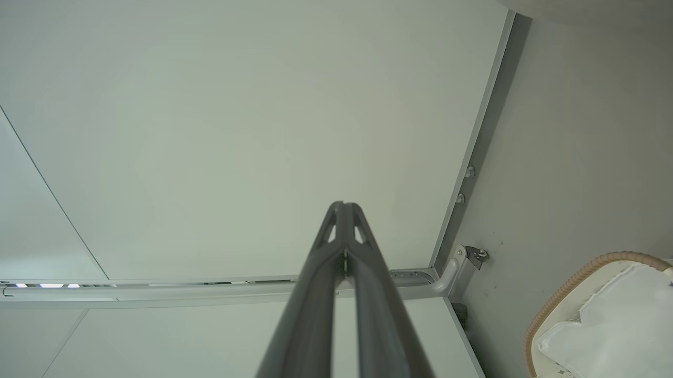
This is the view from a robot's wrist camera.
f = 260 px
the spot at (x=285, y=133) camera distance	25.6 inches.
the spot at (x=212, y=168) camera distance	26.5 inches.
the spot at (x=526, y=115) camera distance	23.5 inches.
the spot at (x=89, y=155) camera distance	24.4 inches.
the spot at (x=442, y=84) camera distance	24.0 inches.
the spot at (x=179, y=248) camera distance	32.1 inches.
the spot at (x=429, y=200) depth estimate	31.3 inches.
estimated 3D distance, the spot at (x=179, y=248) to the spot at (x=89, y=155)	14.0 inches.
